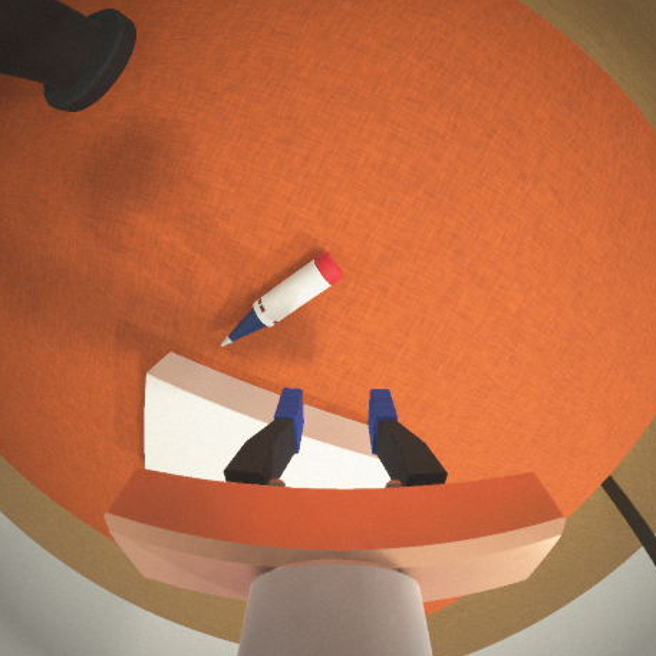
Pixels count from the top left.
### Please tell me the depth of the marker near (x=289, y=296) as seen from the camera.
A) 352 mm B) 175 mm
B)

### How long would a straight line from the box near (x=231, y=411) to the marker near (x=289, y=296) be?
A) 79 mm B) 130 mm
A)

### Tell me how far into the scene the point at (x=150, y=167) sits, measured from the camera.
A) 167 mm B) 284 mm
A)

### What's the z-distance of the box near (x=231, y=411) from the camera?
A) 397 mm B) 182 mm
B)

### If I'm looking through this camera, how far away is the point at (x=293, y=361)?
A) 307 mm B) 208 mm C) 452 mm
B)

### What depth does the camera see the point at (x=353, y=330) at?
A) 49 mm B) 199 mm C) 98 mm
B)

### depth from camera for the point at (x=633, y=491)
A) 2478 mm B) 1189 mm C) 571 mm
B)

